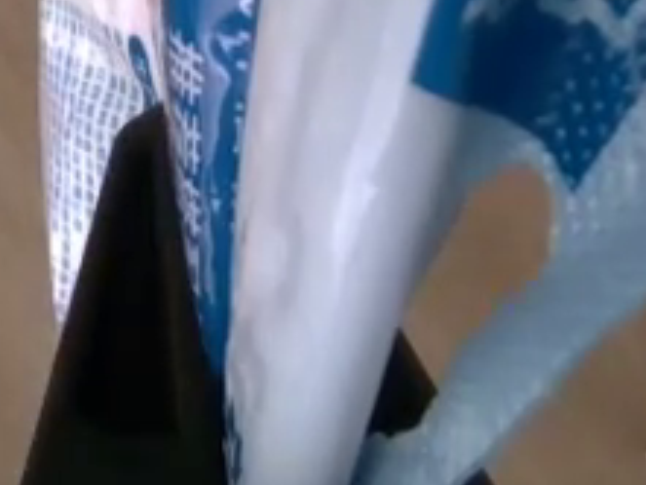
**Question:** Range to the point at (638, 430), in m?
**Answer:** About 0.637 m from the camera.

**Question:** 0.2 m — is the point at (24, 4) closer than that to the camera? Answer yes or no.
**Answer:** no

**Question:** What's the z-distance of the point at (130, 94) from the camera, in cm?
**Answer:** 11.7 cm, roughly.

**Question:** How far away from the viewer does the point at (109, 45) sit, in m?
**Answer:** 0.121 m from the camera.

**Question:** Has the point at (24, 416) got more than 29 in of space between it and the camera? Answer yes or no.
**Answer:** no

